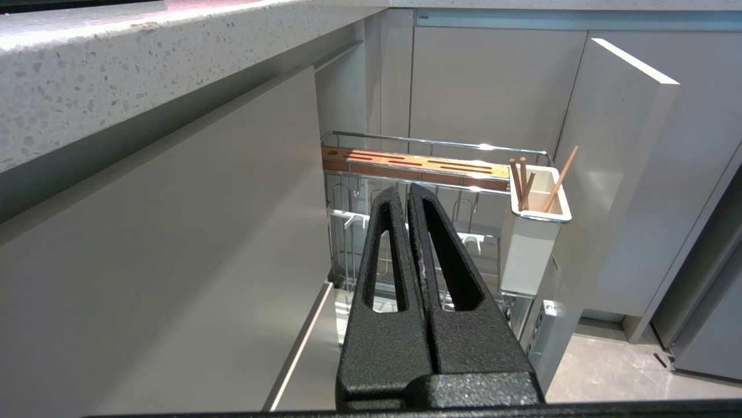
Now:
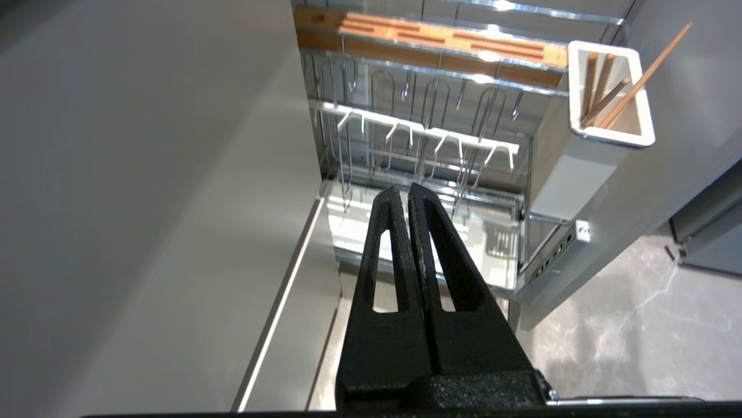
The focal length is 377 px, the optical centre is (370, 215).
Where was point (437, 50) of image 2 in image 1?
[417, 169]
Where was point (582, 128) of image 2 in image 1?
[520, 210]
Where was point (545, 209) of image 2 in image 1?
[512, 286]
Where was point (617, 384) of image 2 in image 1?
out of view
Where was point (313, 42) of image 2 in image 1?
[329, 167]
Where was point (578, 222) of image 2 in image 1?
[545, 301]
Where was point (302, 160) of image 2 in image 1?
[317, 238]
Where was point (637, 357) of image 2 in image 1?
out of view
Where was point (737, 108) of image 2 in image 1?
[611, 188]
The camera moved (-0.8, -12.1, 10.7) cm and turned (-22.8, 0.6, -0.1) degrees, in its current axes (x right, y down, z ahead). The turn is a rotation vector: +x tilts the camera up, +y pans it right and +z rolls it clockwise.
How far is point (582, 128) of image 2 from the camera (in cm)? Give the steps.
Same point in image 1: (520, 210)
Lens distortion: small
Without the rotation = (520, 210) rotated by (22.8, -0.6, 0.1) degrees = (529, 51)
Shift in y = 51 − 128 = -77 px
Pixels from centre = 51 − 215 = -164 px
Depth = (focal length × move down − pixels from centre × move ahead) ÷ shift = (377 × (-12.1) − (-164) × 10.7) ÷ (-77) = (-4561.7 − (-1754.8)) ÷ (-77) = -2806.9 ÷ (-77) = 36.5 cm
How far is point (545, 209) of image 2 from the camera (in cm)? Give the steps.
Same point in image 1: (512, 286)
Lens distortion: small
Without the rotation = (512, 286) rotated by (22.8, -0.6, 0.1) degrees = (508, 134)
Shift in y = 134 − 209 = -75 px
Pixels from centre = 134 − 215 = -81 px
Depth = (focal length × move down − pixels from centre × move ahead) ÷ shift = (377 × (-12.1) − (-81) × 10.7) ÷ (-75) = (-4561.7 − (-866.7)) ÷ (-75) = -3695 ÷ (-75) = 49.3 cm
